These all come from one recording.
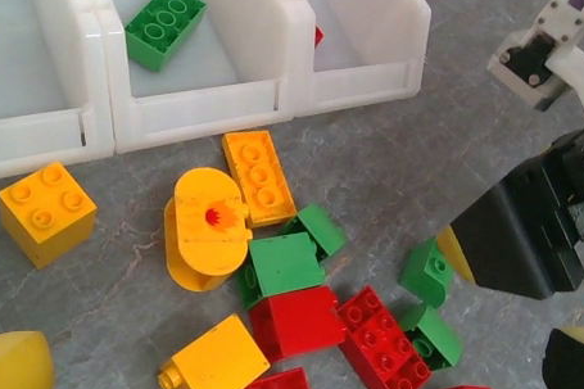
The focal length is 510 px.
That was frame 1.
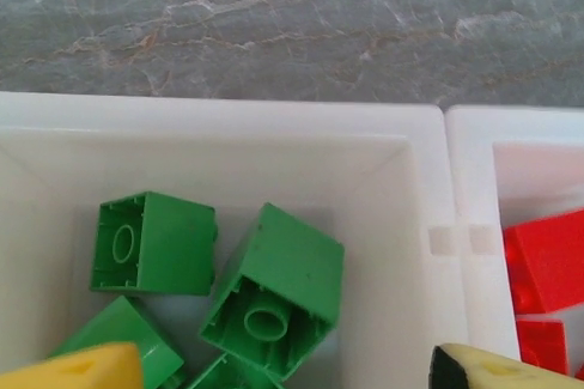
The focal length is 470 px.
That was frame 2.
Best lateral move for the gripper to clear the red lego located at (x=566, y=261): left.
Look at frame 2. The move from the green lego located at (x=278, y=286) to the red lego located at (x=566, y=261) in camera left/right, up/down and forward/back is 0.099m to the right, 0.004m up and 0.024m forward.
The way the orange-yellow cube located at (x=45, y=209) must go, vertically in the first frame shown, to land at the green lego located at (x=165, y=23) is up.
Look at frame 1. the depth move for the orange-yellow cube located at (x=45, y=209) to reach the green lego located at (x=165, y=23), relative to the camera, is farther
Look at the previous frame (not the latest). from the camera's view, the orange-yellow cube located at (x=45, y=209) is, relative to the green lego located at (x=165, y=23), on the left.
